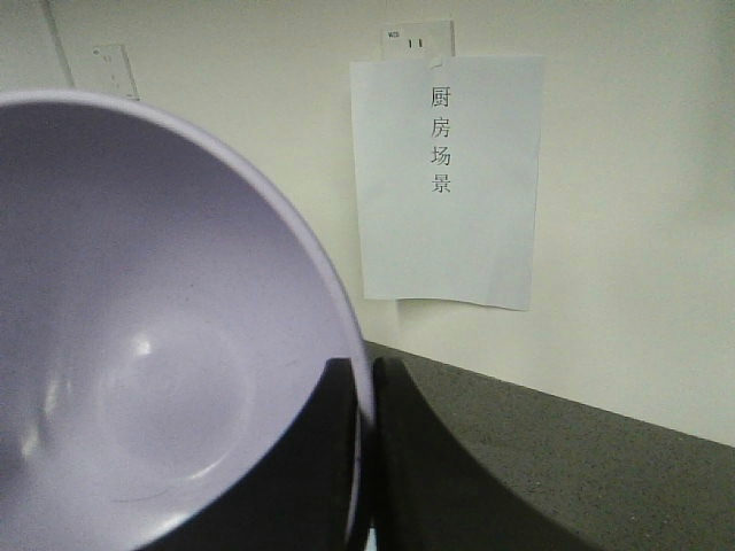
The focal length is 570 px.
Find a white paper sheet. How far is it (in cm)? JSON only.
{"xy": [448, 129], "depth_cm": 62.6}
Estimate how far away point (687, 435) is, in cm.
63.2
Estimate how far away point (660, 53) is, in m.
0.506
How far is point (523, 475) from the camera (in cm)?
59.8
